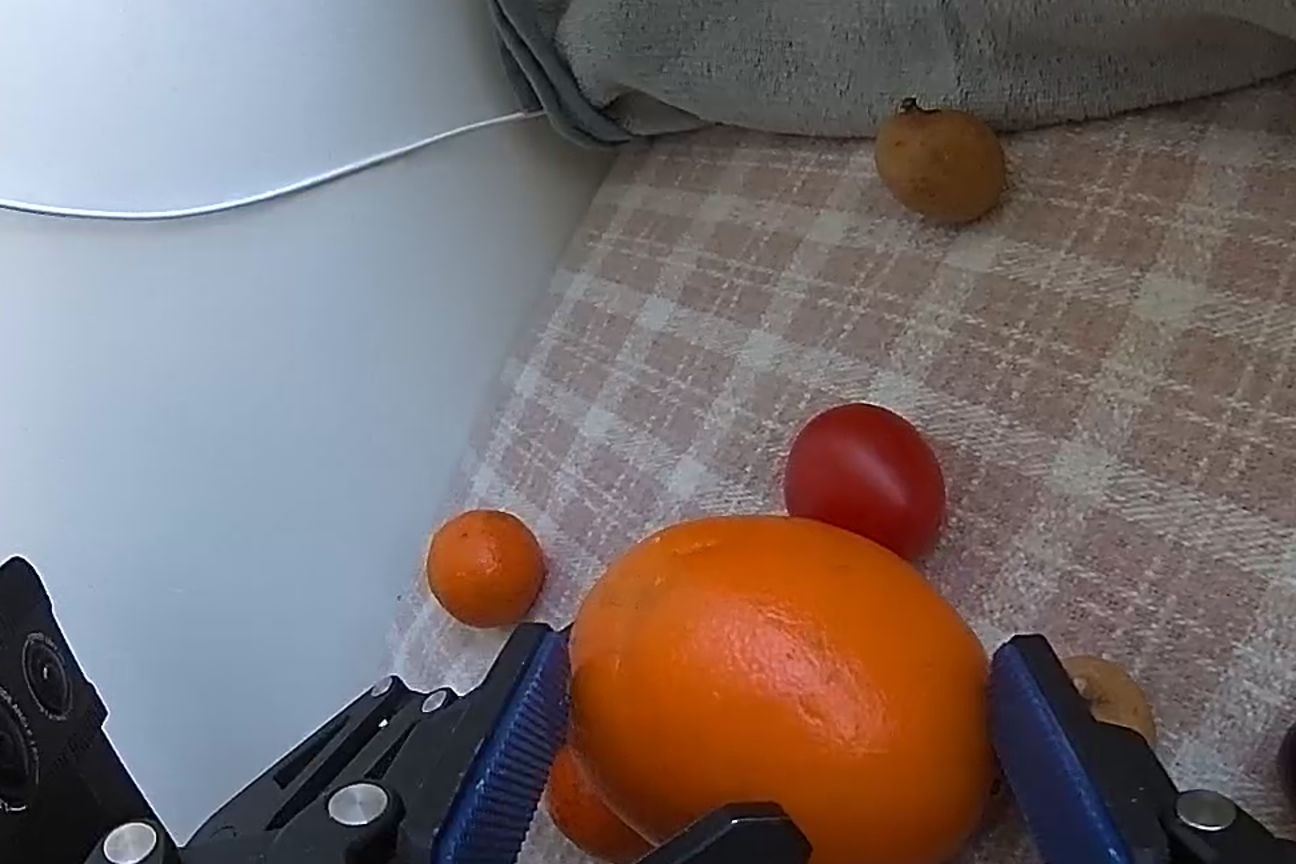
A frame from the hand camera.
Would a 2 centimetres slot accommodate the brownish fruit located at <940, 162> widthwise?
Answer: No
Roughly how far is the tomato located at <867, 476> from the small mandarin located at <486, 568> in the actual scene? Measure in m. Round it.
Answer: About 0.13 metres
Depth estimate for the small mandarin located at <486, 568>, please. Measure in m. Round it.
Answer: About 0.23 metres
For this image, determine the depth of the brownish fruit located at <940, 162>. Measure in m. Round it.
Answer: About 0.17 metres
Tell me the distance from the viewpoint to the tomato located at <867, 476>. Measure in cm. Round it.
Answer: About 15 centimetres
